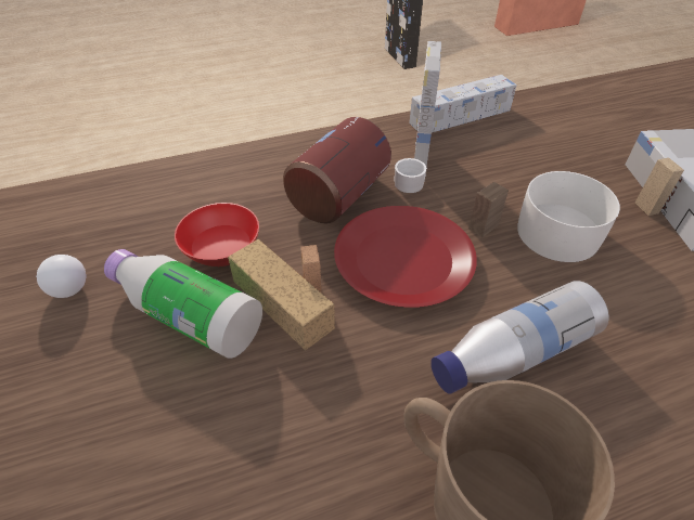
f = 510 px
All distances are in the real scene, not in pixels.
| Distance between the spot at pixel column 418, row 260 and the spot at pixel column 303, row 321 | 15.0 cm |
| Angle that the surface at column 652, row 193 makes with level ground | 90 degrees |
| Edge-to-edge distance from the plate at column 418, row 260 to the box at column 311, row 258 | 2.0 cm |
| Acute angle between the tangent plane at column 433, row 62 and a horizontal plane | 0 degrees |
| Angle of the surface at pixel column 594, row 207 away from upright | 2 degrees |
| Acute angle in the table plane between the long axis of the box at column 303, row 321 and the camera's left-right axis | 47 degrees |
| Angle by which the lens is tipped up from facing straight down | 44 degrees |
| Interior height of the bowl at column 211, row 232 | 2.1 cm |
